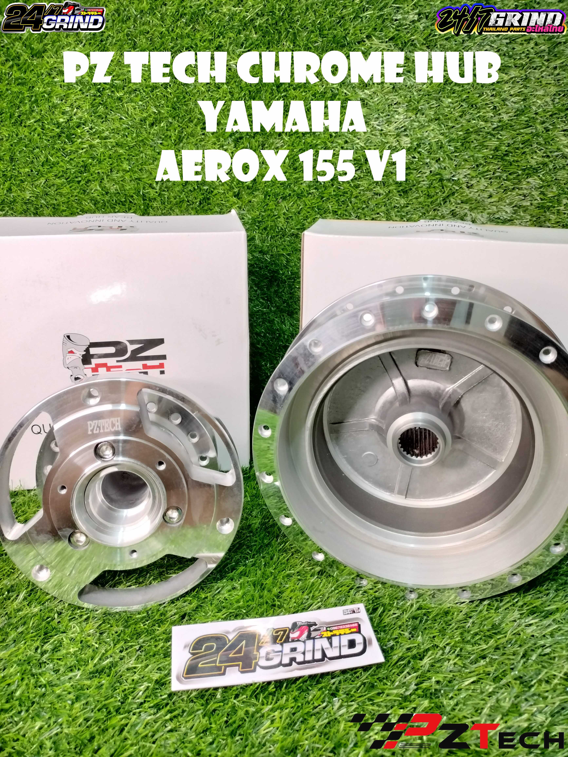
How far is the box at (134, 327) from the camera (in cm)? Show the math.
Edges: (238, 217), (239, 461)
Actual size ≈ 21.3 cm
Size in pixels = √((239 − 238)² + (461 − 217)²) = 244 px
Focal length ≈ 590 px
Depth = focal length × actual size / size in pixels = 590 × 21.3 / 244 = 51.5 cm
